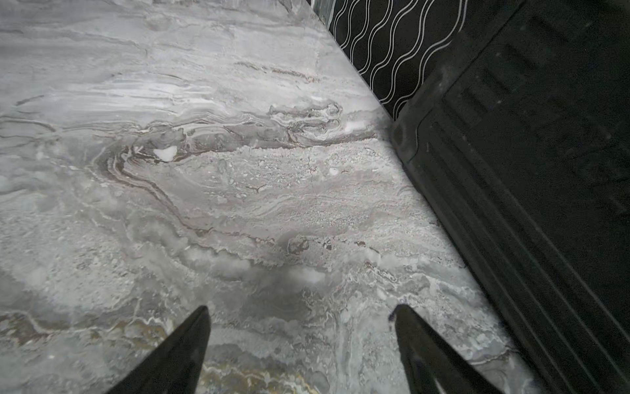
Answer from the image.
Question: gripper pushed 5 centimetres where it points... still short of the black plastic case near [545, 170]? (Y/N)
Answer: Y.

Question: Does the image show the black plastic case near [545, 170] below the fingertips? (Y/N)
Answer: N.

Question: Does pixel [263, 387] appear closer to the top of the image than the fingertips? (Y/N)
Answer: N.

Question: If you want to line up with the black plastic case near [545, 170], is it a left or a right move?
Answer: Right.

